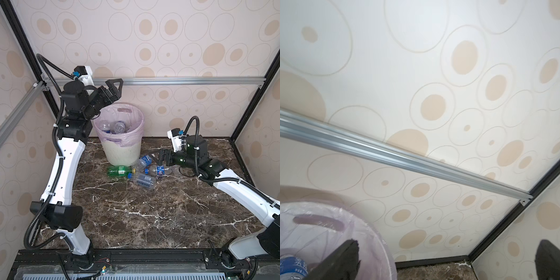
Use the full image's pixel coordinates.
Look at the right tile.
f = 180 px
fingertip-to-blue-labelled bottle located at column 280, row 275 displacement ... left by 26.4 cm, down by 21.0 cm, forward by 11.0 cm
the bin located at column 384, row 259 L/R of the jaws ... left
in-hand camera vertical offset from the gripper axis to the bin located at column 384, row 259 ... down by 23.5 cm
